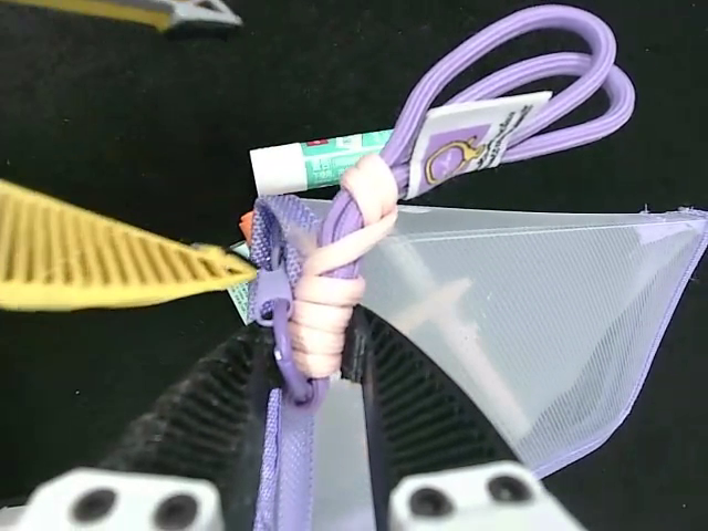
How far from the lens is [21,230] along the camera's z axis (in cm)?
9.8

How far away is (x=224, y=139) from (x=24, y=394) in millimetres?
141

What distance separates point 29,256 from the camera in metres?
0.10

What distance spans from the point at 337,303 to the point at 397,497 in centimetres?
4.7

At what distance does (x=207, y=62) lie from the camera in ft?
0.70

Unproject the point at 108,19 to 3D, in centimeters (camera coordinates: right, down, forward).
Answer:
(-9.7, -9.8, 20.6)

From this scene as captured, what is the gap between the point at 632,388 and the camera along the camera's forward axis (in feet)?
0.90

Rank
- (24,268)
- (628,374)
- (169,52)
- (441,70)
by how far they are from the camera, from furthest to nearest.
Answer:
1. (628,374)
2. (169,52)
3. (441,70)
4. (24,268)

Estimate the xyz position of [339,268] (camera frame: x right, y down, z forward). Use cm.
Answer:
(-0.2, 0.2, 11.5)

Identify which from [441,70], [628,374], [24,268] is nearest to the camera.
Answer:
[24,268]

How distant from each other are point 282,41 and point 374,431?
179mm

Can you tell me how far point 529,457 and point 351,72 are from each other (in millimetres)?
214

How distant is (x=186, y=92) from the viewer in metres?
0.21

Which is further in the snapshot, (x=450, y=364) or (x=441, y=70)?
(x=450, y=364)

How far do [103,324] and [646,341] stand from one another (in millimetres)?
272

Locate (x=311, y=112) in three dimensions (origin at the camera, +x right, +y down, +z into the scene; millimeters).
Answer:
(-16, -65, 224)

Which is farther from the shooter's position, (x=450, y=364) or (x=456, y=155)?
(x=450, y=364)

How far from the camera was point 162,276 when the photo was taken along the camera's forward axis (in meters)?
0.11

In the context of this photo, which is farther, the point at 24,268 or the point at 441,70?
the point at 441,70

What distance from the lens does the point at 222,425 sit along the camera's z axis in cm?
8.9

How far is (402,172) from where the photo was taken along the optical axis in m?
0.12

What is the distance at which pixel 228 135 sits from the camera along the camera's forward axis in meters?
0.22

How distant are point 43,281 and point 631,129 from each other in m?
0.26
